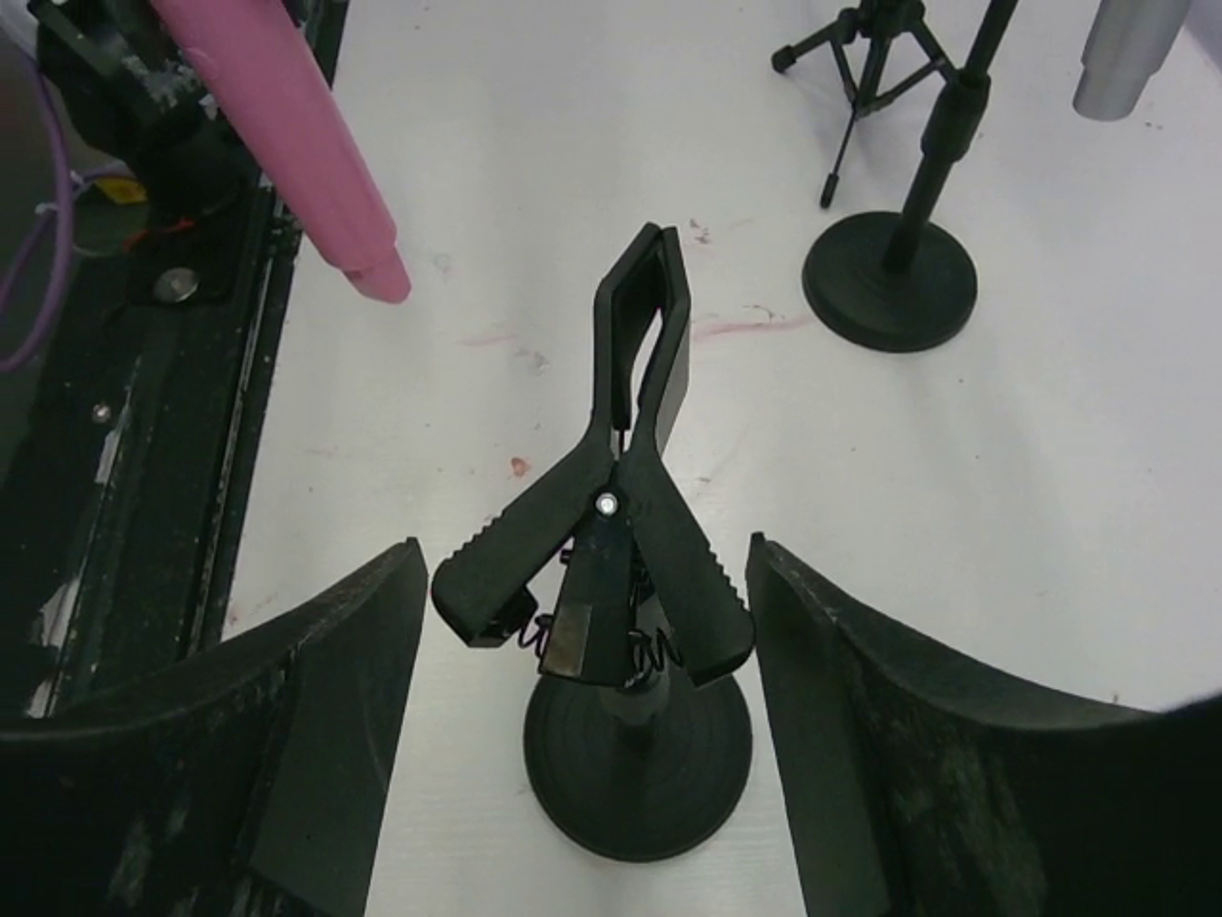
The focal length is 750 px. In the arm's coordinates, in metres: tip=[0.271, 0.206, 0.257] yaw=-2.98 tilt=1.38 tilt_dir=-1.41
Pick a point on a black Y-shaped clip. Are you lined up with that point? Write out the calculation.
Black Y-shaped clip: at (608, 497)
Where the gripper would land if lowered vertically: (585, 561)
Error right in the image: about 0.005 m
Error up in the image: about -0.003 m
Image right, in the arm's axes = (cos(yaw), sin(yaw)) = (cos(-2.98), sin(-2.98)) = (-0.987, -0.161)
Image up, in the arm's axes = (-sin(yaw), cos(yaw)) = (0.161, -0.987)
Move = error right * image right + error up * image up = 0.005 * (-0.987, -0.161) + (-0.003) * (0.161, -0.987) = (-0.005, 0.002) m
Target = tip + move = (0.271, 0.206) + (-0.005, 0.002) = (0.266, 0.208) m
Length of the move = sqrt((-0.005)^2 + 0.002^2) = 0.005 m
Lined up (within 0.02 m)? 0.005 < 0.02, so yes
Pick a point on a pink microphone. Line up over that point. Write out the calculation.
Pink microphone: at (243, 46)
Where the gripper would land if lowered vertically: (585, 561)
Error right in the image: about -0.099 m
Error up in the image: about 0.151 m
Image right, in the arm's axes = (cos(yaw), sin(yaw)) = (cos(-2.98), sin(-2.98)) = (-0.987, -0.161)
Image up, in the arm's axes = (-sin(yaw), cos(yaw)) = (0.161, -0.987)
Move = error right * image right + error up * image up = -0.099 * (-0.987, -0.161) + 0.151 * (0.161, -0.987) = (0.122, -0.133) m
Target = tip + move = (0.271, 0.206) + (0.122, -0.133) = (0.393, 0.073) m
Length of the move = sqrt(0.122^2 + (-0.133)^2) = 0.180 m
Lined up before moving (within 0.02 m)? 0.180 >= 0.02, so no
